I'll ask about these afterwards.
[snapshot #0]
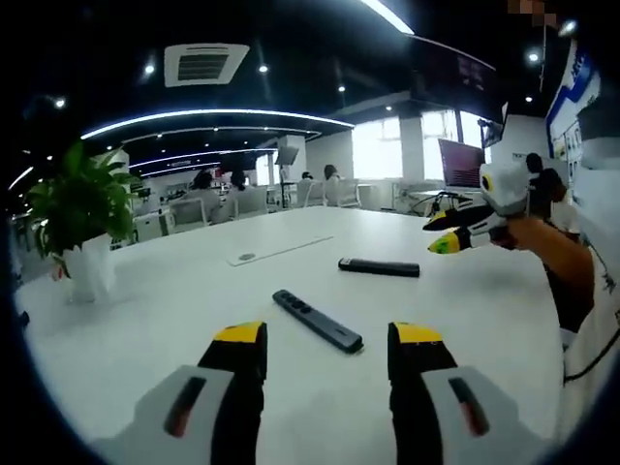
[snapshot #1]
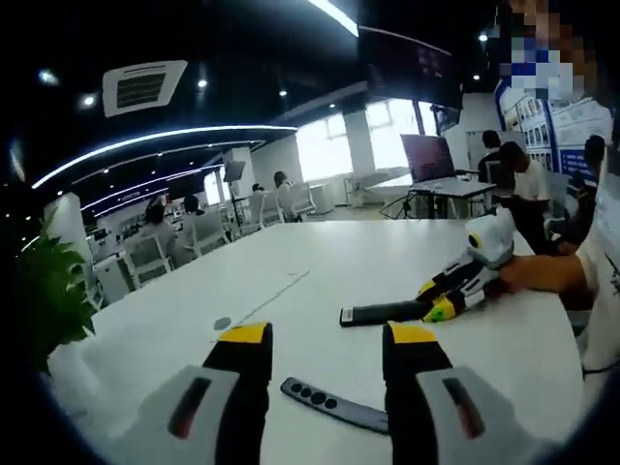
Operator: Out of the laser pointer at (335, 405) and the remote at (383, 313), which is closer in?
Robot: the laser pointer
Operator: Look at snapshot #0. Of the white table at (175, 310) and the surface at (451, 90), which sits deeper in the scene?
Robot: the surface at (451, 90)
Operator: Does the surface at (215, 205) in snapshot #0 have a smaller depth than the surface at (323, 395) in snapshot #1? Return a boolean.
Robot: false
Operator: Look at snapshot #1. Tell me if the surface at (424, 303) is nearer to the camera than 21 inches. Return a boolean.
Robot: true
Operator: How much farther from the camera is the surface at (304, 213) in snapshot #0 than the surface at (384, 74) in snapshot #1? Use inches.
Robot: 18.8 inches
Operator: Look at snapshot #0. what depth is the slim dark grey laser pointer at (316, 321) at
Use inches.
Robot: 8.7 inches
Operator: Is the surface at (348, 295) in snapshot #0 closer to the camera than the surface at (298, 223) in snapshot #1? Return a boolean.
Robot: true
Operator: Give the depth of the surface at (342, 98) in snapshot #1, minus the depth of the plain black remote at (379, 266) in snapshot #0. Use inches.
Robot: 136.6 inches
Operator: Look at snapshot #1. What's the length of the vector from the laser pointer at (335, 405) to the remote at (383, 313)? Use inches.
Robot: 6.5 inches
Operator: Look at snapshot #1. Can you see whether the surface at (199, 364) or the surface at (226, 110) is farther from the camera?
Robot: the surface at (226, 110)
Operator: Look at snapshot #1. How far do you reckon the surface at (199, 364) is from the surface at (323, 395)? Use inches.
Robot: 8.4 inches
